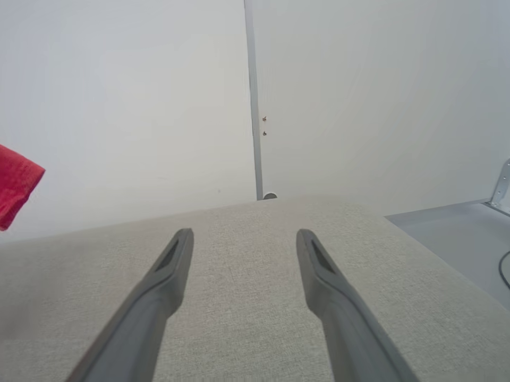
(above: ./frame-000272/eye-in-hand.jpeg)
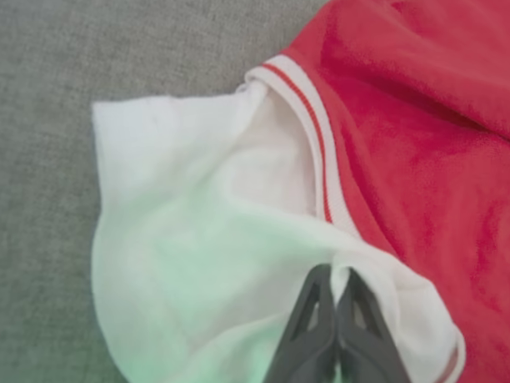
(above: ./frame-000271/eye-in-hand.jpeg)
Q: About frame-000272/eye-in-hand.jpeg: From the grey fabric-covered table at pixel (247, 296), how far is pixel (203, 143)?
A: 43.0 centimetres or so.
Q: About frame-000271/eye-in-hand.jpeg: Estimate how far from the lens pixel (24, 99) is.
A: Somewhere near 12.5 centimetres.
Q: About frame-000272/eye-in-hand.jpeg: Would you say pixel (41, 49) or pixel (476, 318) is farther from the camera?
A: Pixel (41, 49) sits farther back.
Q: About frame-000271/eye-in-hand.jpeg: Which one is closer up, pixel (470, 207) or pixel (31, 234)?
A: Pixel (31, 234) is closer.
